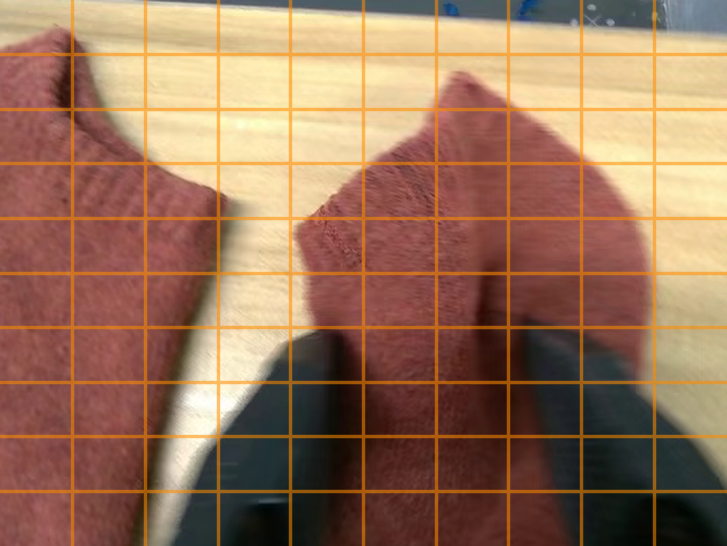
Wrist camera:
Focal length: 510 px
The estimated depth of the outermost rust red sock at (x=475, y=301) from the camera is 10.0 cm.
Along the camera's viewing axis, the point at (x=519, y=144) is 11.0 cm out.
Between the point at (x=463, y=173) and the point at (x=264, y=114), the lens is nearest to the point at (x=463, y=173).
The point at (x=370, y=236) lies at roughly 9.7 cm from the camera.
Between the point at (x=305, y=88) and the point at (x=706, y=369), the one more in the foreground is the point at (x=706, y=369).
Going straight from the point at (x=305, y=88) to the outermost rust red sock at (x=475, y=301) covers 7.2 cm.
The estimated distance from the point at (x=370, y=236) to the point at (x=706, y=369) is 7.5 cm.
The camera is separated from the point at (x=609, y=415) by 6.6 cm.
